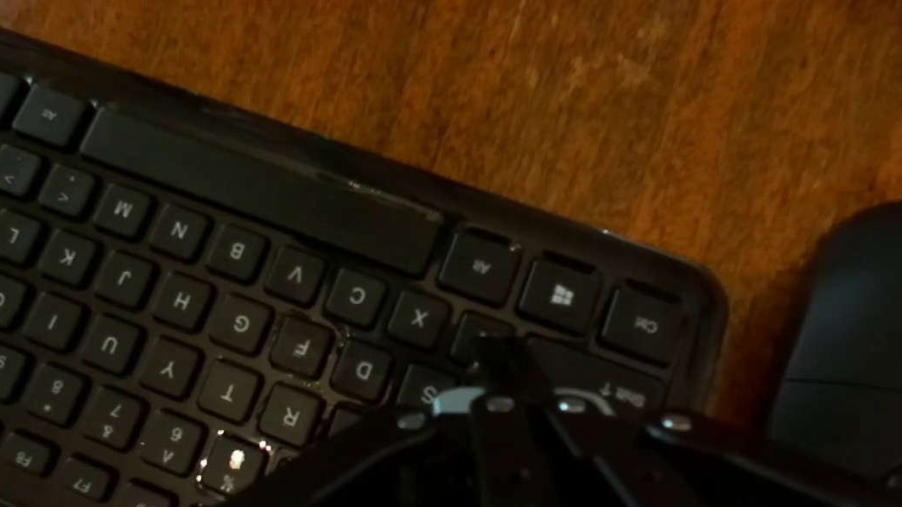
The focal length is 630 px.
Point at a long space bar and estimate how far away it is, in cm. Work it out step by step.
Location: (324, 212)
Opposite edges: (91, 128), (432, 249)
Apparent size = sqrt((432 - 91)^2 + (249 - 128)^2) = 362 px
Physical size ≈ 11.1 cm
Depth = focal length * physical size / apparent size = 630 * 11.1 / 362 = 19.3 cm
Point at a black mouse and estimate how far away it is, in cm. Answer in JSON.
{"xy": [849, 408], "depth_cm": 16.0}
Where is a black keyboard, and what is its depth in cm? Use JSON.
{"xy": [147, 282], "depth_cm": 18.5}
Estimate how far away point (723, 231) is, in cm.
19.2
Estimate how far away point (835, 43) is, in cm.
19.5
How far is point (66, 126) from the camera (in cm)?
19.5
